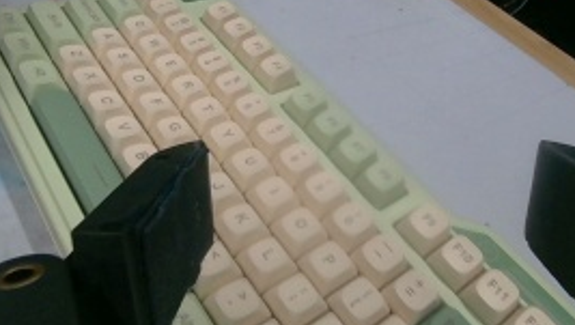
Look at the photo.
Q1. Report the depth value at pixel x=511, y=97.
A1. 13.5 inches

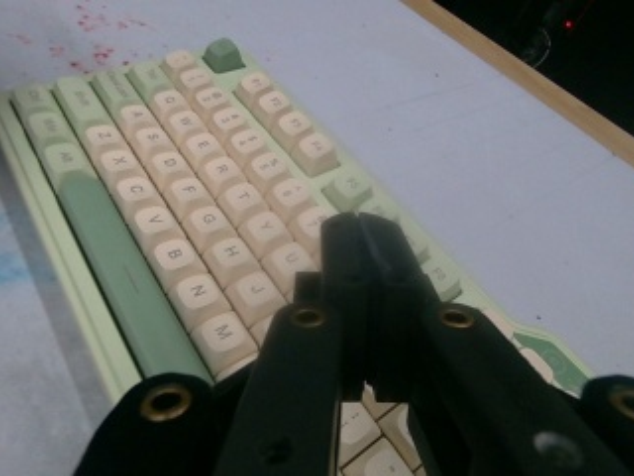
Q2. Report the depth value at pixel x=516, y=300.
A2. 8.9 inches

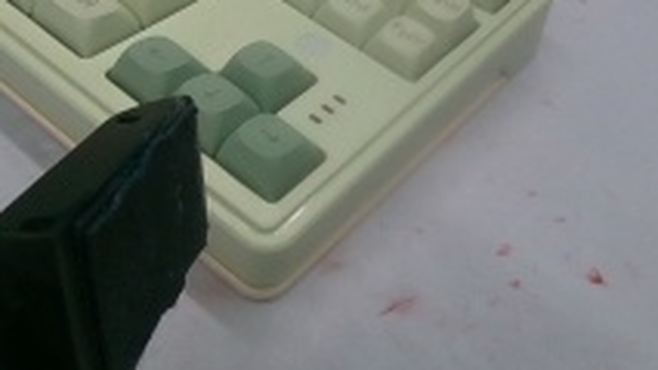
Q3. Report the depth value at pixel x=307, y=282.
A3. 6.8 inches

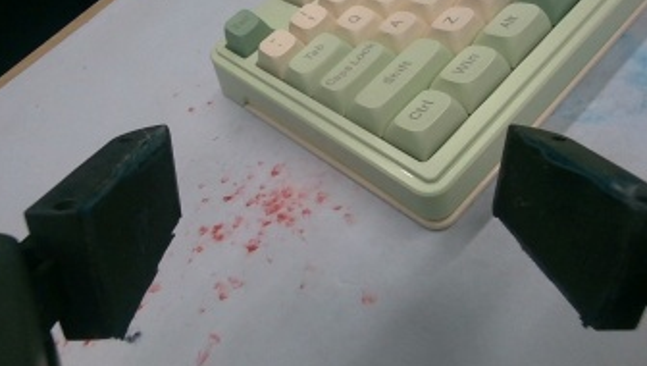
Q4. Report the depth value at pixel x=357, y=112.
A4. 5.8 inches

